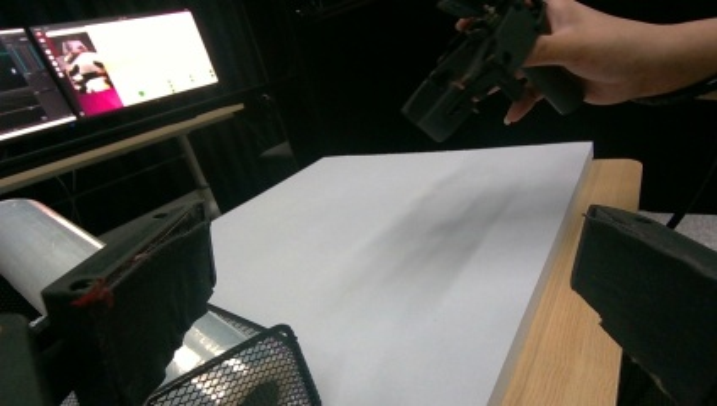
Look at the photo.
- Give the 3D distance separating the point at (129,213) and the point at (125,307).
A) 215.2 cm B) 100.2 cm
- A
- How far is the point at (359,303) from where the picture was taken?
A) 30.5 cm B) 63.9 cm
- A
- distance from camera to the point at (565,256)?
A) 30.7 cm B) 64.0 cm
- A
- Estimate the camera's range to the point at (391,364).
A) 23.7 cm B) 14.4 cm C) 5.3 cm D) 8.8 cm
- A
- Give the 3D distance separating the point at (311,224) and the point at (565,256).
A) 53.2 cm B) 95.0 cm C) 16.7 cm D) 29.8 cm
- D
